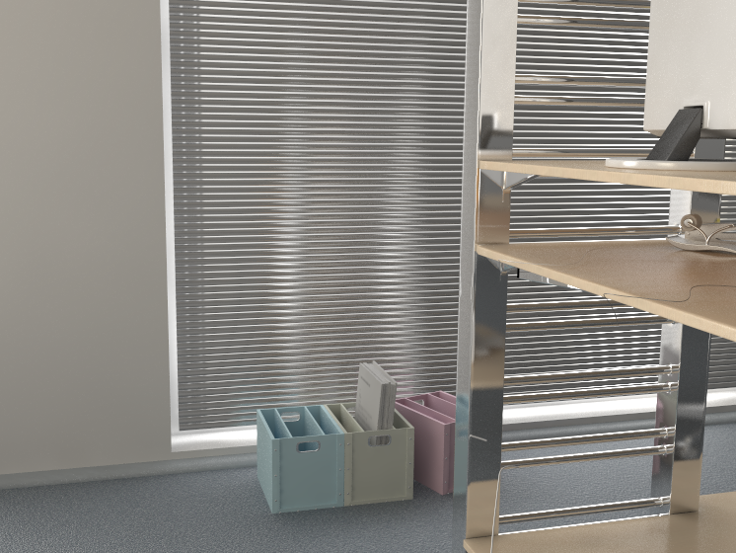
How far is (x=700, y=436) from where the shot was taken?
188 centimetres

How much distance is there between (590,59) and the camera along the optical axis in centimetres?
268

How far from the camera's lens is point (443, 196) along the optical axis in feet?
8.58

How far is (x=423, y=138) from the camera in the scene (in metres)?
2.57

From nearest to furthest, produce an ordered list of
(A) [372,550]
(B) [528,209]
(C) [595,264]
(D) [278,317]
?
(C) [595,264], (A) [372,550], (D) [278,317], (B) [528,209]

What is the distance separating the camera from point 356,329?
2.61 meters

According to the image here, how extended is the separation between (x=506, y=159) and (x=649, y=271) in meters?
0.41

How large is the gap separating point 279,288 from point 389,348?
0.39 m

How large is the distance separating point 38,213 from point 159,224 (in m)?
0.30

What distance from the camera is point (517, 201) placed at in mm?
2684

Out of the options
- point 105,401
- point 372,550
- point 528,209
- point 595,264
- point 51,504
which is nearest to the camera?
point 595,264

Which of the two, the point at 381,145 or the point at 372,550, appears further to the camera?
the point at 381,145

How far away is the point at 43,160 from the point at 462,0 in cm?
125

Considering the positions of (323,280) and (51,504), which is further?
(323,280)

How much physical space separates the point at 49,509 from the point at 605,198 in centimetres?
185

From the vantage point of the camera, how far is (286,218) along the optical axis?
2.50 meters

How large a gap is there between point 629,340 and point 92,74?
1.84 metres

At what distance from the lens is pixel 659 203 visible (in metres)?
2.83

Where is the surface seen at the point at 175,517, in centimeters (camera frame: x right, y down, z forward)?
(-47, 59, 214)

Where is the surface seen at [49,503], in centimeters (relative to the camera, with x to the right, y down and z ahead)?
(-81, 58, 222)

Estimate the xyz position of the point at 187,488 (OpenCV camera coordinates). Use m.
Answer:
(-0.48, 0.56, 2.32)

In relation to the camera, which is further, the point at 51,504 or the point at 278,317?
the point at 278,317

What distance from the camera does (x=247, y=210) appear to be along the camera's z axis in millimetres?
2462
